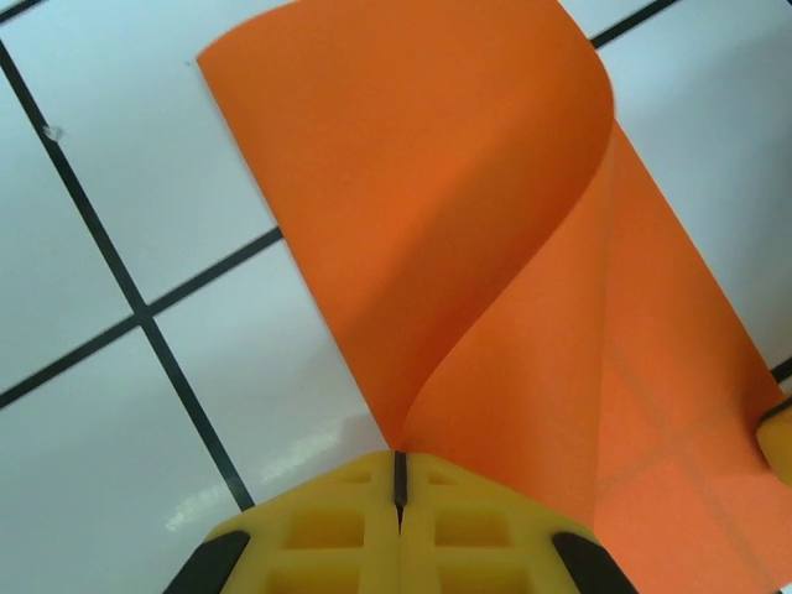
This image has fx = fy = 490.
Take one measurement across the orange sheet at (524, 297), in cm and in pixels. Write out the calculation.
Physical size ≈ 9.5 cm
Edge pixels: (360, 388), (673, 217)
Apparent size = √((673 − 360)² + (388 − 217)²) = 357 px
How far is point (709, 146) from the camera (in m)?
0.132
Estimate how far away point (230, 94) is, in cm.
13.8
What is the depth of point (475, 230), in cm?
13.1
